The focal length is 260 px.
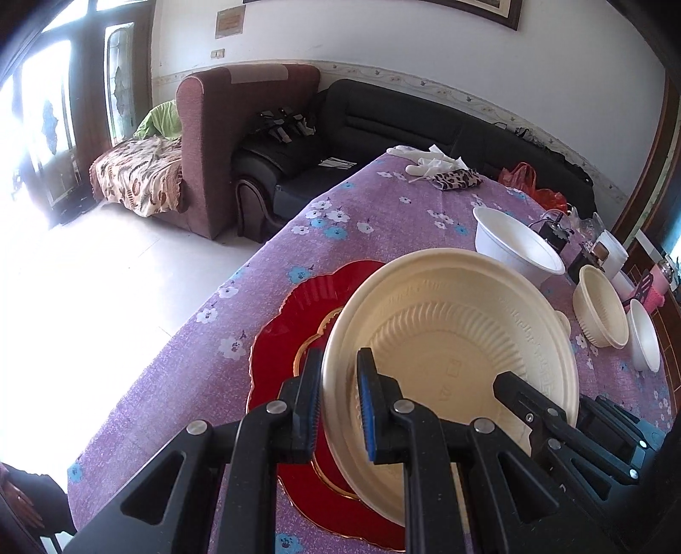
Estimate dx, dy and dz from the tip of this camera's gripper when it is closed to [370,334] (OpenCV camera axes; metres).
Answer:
(0.016, -0.009, 0.008)

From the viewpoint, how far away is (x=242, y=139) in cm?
106.8

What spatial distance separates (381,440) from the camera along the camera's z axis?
6.8 cm

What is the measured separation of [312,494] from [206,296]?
1186 mm

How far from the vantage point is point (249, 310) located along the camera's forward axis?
204 mm

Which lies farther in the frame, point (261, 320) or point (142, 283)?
point (142, 283)

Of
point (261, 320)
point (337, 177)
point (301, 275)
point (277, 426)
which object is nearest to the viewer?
point (277, 426)

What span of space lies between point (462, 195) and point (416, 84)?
132.0cm

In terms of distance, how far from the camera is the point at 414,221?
0.343 meters

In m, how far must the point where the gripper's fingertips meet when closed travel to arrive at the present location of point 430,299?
0.065

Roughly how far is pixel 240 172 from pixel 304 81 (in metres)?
0.736

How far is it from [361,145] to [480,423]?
1473 mm

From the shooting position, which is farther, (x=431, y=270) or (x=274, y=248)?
(x=274, y=248)

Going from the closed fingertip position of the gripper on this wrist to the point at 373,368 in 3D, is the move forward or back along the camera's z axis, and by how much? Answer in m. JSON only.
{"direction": "back", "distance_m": 0.028}

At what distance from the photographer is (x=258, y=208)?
1.243 metres

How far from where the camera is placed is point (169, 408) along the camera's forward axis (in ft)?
0.449

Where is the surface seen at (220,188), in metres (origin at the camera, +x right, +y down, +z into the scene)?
(-0.599, -0.494, 1.144)

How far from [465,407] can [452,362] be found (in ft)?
0.103

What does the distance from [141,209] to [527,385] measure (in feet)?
6.170

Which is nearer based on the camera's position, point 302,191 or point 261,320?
point 261,320

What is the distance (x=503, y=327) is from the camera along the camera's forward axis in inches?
5.80

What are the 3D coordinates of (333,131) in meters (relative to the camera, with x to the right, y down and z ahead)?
(-0.039, -0.880, 1.300)

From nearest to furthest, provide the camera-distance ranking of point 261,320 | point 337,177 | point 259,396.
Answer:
point 259,396 → point 261,320 → point 337,177

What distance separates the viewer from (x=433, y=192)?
0.431 m

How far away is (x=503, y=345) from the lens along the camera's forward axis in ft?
0.483

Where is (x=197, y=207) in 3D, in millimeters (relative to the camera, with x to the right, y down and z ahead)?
(-737, -412, 1162)

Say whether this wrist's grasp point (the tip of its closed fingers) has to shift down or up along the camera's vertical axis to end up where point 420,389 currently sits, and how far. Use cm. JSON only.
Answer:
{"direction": "down", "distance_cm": 2.6}
